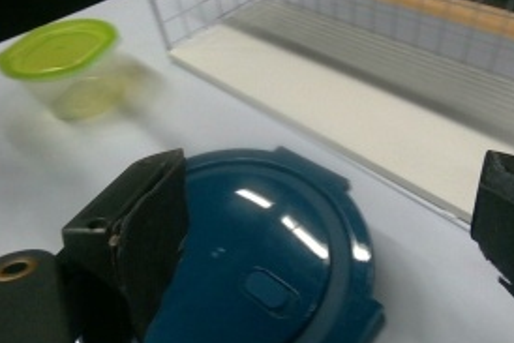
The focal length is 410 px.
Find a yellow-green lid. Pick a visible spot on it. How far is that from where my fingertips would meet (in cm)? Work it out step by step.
Where the fingertips would meet: at (322, 180), depth ≈ 11.2 cm
Yellow-green lid: at (57, 49), depth ≈ 37.8 cm
Ahead = object depth - fingertip depth = 37.8 - 11.2 = 26.6 cm
Right of the fingertips ≈ -22.6 cm
Down from the fingertips ≈ -10.7 cm
Distance = sqrt(ahead^2 + right^2 + down^2) = sqrt(26.6^2 + (-22.6)^2 + (-10.7)^2) = 36.5 cm
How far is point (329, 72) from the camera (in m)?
0.390
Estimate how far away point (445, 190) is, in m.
0.280
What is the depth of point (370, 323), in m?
0.172
